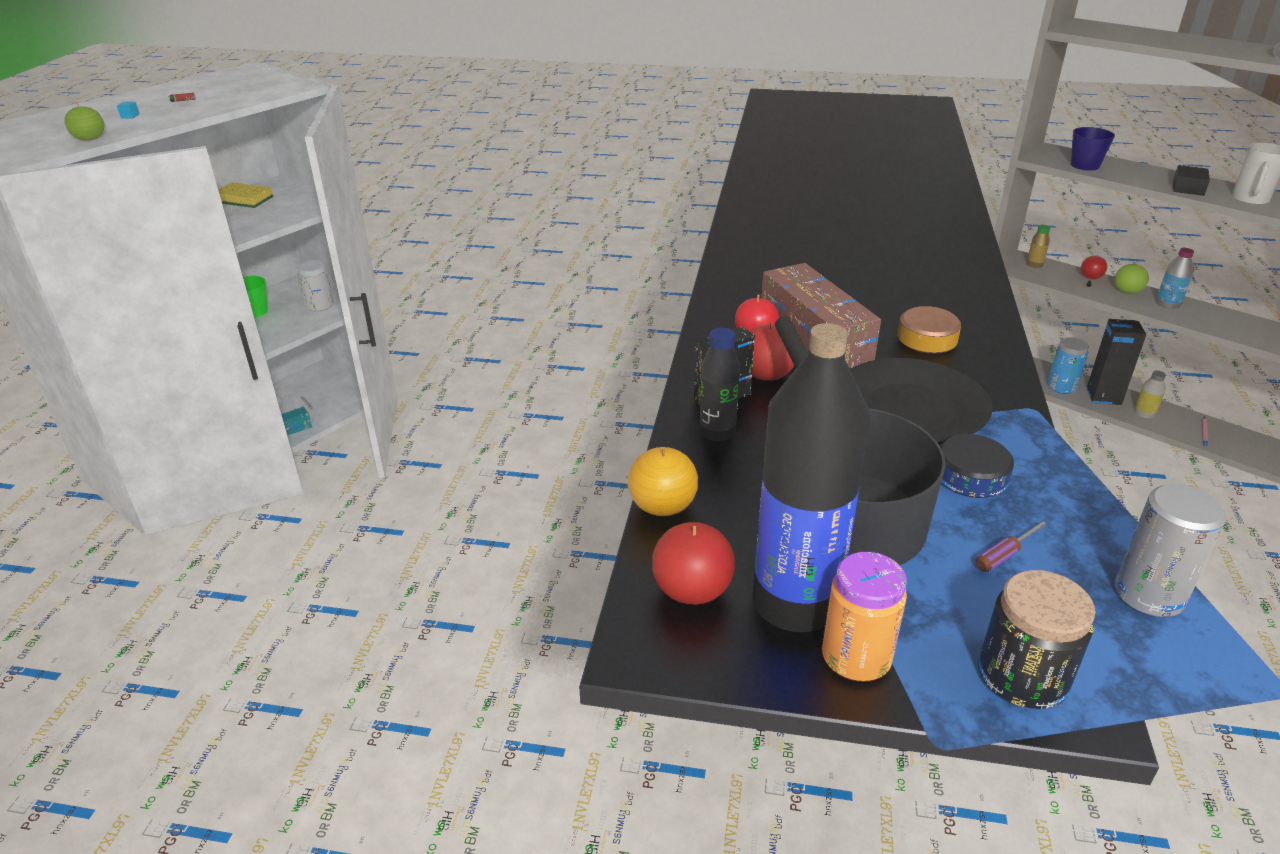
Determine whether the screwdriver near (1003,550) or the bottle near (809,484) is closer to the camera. the bottle
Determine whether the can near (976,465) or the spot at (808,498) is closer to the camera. the spot at (808,498)
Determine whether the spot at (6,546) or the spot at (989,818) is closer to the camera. the spot at (989,818)
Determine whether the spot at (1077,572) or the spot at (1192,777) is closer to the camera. the spot at (1077,572)
